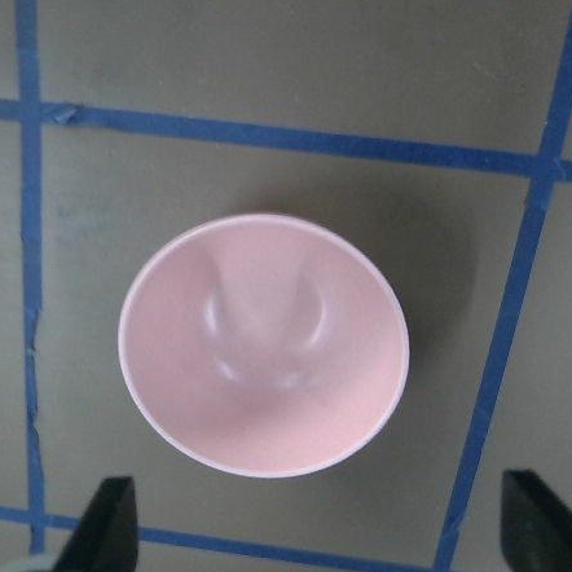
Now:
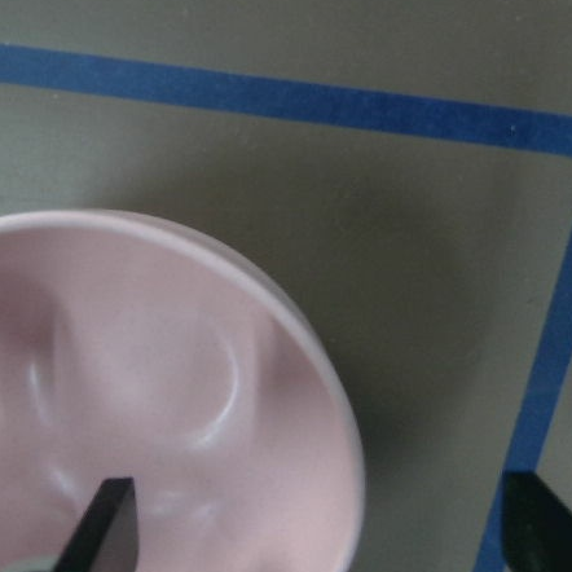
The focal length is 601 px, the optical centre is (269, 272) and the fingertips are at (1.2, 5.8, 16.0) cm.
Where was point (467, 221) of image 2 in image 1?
[461, 215]
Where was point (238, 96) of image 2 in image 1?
[327, 145]
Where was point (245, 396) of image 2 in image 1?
[329, 321]
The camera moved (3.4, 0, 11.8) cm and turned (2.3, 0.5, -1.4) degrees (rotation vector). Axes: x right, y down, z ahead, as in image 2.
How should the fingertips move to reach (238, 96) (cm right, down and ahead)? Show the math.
In image 1: (327, 145)
Lens distortion: small
Without the rotation = (327, 145) rotated by (-2.3, -0.5, 1.4) degrees = (324, 171)
Shift in x = 324 - 238 = 86 px
Pixels from centre = 324 - 269 = 55 px
Depth = (focal length * move right - pixels from centre * move ahead) / shift = (601 * 3.4 - 55 * 11.8) / 86 = (2043.4 - 649) / 86 = 1394.4 / 86 = 16.2 cm
Right of the camera = (x - centre x) * depth / focal length = (238 - 269) * 16.2 / 601 = -0.8 cm
Down from the camera = (y - centre y) * depth / focal length = (96 - 272) * 16.2 / 601 = -4.7 cm
From the fingertips = (right, down, depth) - fingertips = (-0.8, -4.7, 16.2) - (1.2, 5.8, 16.0) = (-2.0, -10.5, 0.2) cm
Between the fingers? no
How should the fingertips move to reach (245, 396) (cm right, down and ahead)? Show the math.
In image 1: (329, 321)
Lens distortion: small
Without the rotation = (329, 321) rotated by (-2.3, -0.5, 1.4) degrees = (322, 347)
Shift in x = 322 - 245 = 77 px
Pixels from centre = 322 - 269 = 53 px
Depth = (focal length * move right - pixels from centre * move ahead) / shift = (601 * 3.4 - 53 * 11.8) / 77 = (2043.4 - 625.4) / 77 = 1418 / 77 = 18.4 cm
Right of the camera = (x - centre x) * depth / focal length = (245 - 269) * 18.4 / 601 = -0.7 cm
Down from the camera = (y - centre y) * depth / focal length = (396 - 272) * 18.4 / 601 = 3.8 cm
From the fingertips = (right, down, depth) - fingertips = (-0.7, 3.8, 18.4) - (1.2, 5.8, 16.0) = (-1.9, -2.0, 2.4) cm
Between the fingers? no
